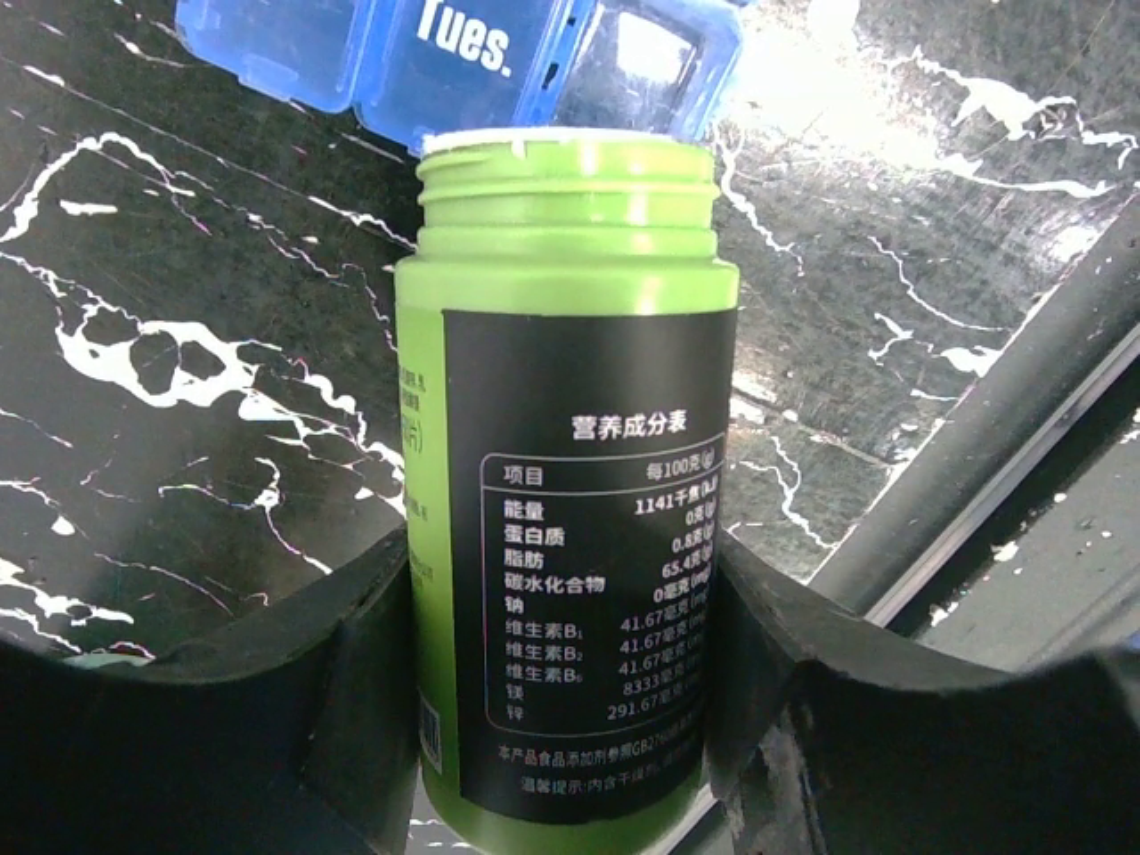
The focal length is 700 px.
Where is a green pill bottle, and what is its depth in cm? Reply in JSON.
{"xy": [567, 293], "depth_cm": 8.1}
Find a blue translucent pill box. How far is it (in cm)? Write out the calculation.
Pixel: (421, 66)
Edges: (239, 77), (729, 77)
Apparent size = 729 - 239 = 490 px
Real size ≈ 8.3 cm
Depth = focal length * real size / apparent size = 700 * 8.3 / 490 = 11.9 cm
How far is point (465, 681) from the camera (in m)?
0.064
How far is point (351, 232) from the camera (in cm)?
14.7
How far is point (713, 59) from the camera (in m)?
0.119
